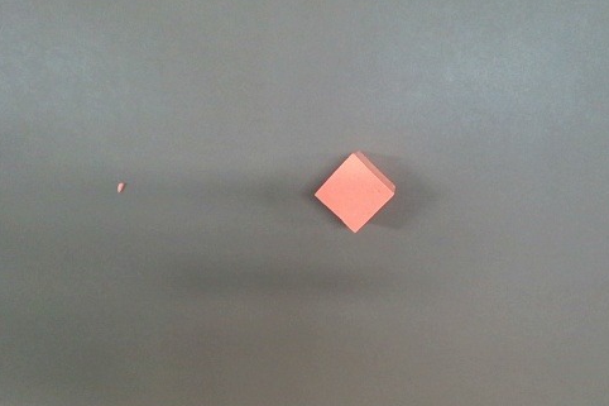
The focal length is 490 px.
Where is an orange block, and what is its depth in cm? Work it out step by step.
Location: (356, 189)
Opposite edges: (335, 213), (377, 169)
Size in the image = √((377 - 335)² + (213 - 169)²) = 61 px
True size ≈ 6.3 cm
Depth = focal length · true size / size in the image = 490 · 6.3 / 61 = 50.6 cm
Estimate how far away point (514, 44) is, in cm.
50.8
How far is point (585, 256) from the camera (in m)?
0.57
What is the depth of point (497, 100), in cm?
52.7
